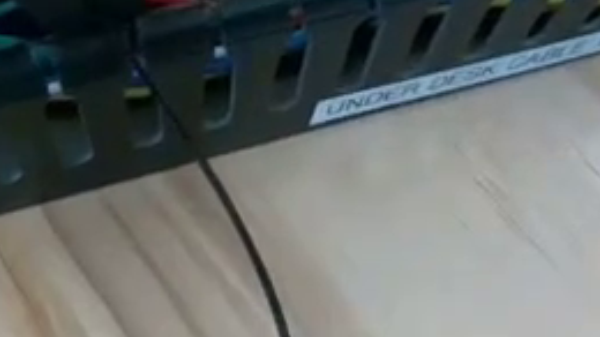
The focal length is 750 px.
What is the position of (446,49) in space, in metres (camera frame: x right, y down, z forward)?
(0.032, -0.026, 0.175)

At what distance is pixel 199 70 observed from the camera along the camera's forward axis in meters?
0.146

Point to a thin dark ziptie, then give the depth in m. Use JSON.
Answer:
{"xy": [259, 266], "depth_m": 0.161}

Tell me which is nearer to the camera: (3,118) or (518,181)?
(3,118)

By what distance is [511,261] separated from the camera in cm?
16.9

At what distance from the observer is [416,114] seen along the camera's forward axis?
188mm

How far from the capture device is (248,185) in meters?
0.172

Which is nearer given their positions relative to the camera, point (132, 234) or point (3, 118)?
point (3, 118)

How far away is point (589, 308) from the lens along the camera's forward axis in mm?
166

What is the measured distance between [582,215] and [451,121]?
3.7 cm

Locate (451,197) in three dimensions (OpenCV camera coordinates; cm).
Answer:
(3.4, 0.7, 17.6)

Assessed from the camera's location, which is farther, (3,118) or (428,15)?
(428,15)

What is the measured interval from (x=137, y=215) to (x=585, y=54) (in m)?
0.120

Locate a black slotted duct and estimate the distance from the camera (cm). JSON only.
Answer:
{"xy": [446, 35], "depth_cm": 17.0}

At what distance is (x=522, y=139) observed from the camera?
18.6 centimetres

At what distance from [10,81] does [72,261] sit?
44 millimetres

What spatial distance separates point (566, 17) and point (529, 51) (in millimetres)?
12

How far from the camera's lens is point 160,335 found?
150 mm

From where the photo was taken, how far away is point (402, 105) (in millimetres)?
188
